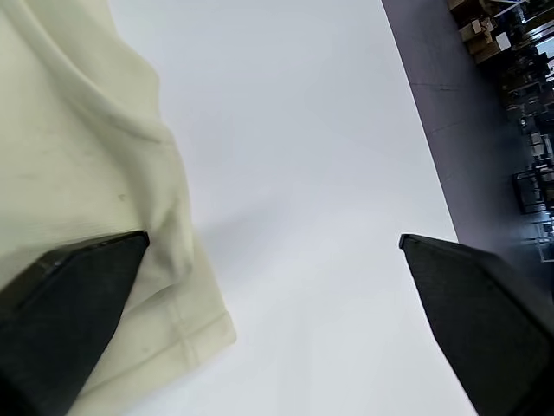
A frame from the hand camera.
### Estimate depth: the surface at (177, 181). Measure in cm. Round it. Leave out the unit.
10

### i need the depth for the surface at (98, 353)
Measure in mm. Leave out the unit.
73

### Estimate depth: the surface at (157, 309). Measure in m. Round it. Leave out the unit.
0.09

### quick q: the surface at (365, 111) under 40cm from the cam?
Yes.

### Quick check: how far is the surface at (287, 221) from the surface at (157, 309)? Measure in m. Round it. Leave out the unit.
0.08

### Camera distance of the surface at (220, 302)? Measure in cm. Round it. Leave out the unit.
11

